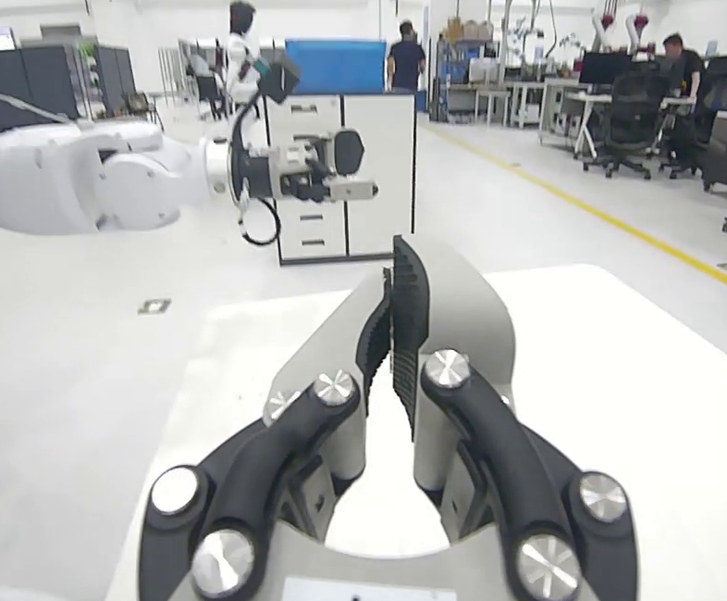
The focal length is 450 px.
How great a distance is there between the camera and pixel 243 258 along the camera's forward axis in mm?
2684

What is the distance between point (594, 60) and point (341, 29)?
13.017 feet

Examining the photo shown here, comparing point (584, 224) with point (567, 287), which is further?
point (584, 224)

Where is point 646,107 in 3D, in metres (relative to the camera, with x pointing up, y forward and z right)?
(1.828, 3.909, 2.715)

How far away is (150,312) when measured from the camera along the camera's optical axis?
2168mm

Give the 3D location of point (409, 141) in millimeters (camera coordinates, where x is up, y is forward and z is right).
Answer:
(820, 2194, 254)

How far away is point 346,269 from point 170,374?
42.92 inches

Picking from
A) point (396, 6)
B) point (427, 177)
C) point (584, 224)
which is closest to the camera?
point (584, 224)

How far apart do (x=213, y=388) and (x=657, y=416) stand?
1.452ft

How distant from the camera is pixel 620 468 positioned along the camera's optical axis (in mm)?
353

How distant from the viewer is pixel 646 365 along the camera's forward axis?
457 mm

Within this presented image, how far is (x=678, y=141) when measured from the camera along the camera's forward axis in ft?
13.155

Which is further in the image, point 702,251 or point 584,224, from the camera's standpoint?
point 584,224

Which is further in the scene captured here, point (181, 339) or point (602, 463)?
point (181, 339)

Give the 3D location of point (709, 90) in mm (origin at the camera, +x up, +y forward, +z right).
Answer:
(1857, 3563, 3095)

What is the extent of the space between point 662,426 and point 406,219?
2081 millimetres

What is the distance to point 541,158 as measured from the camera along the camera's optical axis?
4.830 meters

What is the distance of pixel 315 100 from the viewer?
212.9cm

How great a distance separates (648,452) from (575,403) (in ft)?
0.238

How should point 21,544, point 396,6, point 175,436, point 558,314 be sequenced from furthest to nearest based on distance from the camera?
point 396,6
point 21,544
point 558,314
point 175,436

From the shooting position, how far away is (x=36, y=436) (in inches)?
57.28

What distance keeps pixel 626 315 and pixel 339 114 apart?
1.931 m

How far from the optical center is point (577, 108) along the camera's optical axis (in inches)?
181.55
